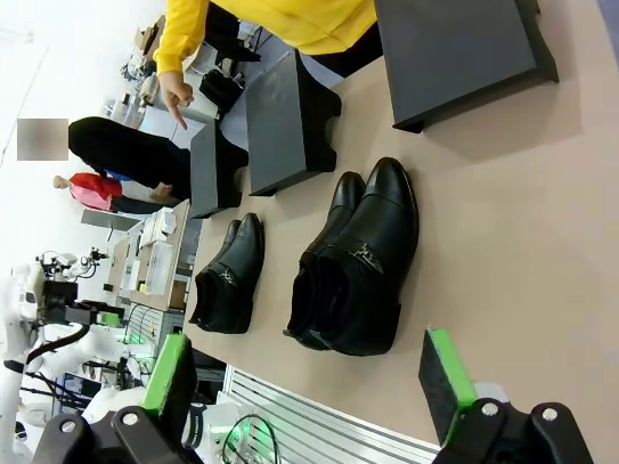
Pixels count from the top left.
Please identify which of point (559,398) and point (481,50) is nearest the camera.
point (559,398)
Please identify which of point (231,392) and point (431,130) is nearest the camera.
point (431,130)
Please identify which of point (246,391) and point (81,73) is nearest the camera.
point (246,391)
Along the viewing direction, how far away is point (2,32)? A rough figure will do. Spell it out.
three thousand five hundred twenty-one millimetres
what is distance between point (246,391) and point (431,130)
A rough figure will do. Spell it out.
eight hundred sixty-three millimetres
